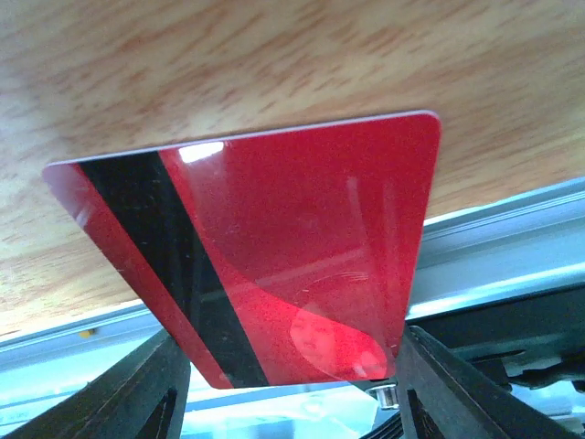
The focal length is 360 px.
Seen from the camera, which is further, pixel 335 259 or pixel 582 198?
pixel 582 198

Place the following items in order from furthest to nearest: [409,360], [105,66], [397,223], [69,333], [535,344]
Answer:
1. [69,333]
2. [535,344]
3. [409,360]
4. [397,223]
5. [105,66]

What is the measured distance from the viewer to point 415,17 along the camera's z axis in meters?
0.04

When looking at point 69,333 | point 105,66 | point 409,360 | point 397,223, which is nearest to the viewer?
point 105,66

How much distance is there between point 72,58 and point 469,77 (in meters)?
0.04

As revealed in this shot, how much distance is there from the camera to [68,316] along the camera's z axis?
0.09 meters

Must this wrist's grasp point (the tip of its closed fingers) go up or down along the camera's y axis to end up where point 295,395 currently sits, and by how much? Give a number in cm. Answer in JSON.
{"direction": "down", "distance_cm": 4.2}

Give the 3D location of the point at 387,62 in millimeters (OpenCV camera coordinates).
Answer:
(11, -17, 40)

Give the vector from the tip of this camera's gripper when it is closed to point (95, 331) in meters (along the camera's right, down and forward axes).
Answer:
(-0.074, 0.010, 0.040)

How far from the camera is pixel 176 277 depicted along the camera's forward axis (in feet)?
0.22

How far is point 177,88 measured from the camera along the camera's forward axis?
0.131 feet

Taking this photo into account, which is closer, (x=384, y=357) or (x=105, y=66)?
(x=105, y=66)

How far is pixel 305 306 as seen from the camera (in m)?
0.08

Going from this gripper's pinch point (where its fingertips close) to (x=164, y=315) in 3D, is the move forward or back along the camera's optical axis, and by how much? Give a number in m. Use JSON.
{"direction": "back", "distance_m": 0.018}

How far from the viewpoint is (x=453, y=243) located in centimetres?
10.1

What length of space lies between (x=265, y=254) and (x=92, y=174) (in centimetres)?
3.0

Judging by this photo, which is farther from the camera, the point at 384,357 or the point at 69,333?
the point at 69,333

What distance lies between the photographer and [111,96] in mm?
40

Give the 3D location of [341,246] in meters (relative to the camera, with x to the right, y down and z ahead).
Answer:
(0.009, 0.005, 0.063)

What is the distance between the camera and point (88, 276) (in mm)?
72

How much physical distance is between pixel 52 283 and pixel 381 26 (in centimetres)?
7.6

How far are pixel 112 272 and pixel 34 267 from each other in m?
0.01

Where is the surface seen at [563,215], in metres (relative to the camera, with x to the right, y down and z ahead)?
(0.072, 0.000, 0.093)

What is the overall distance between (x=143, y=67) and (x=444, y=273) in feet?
0.29

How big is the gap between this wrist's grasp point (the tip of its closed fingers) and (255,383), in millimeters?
20

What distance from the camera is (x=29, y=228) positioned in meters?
0.06
